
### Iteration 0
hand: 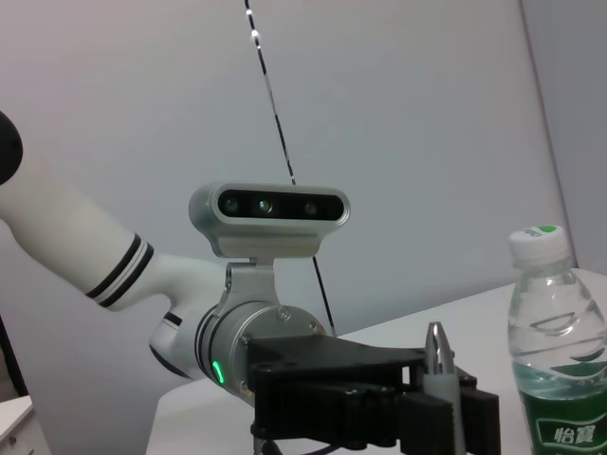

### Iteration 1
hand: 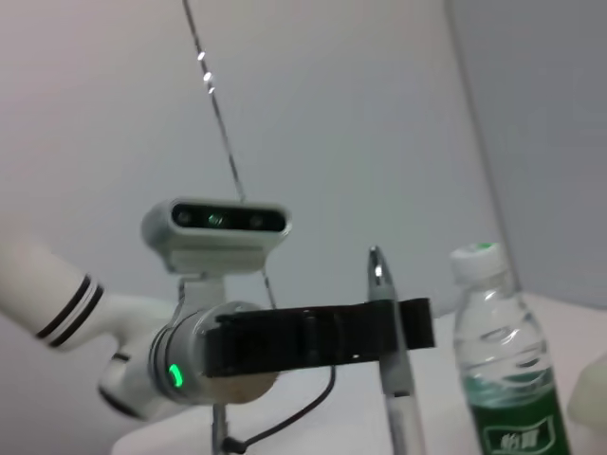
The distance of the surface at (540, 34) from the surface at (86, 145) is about 0.578m.
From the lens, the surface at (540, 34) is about 0.666m away.
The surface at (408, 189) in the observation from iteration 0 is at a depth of 0.808m.
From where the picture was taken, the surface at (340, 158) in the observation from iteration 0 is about 0.800m away.
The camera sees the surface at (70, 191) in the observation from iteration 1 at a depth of 0.759m.
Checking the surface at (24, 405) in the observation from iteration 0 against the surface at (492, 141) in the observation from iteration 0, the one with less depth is the surface at (492, 141) in the observation from iteration 0.
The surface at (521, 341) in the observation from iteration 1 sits 0.370m from the camera.
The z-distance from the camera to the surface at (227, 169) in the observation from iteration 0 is 0.785m.
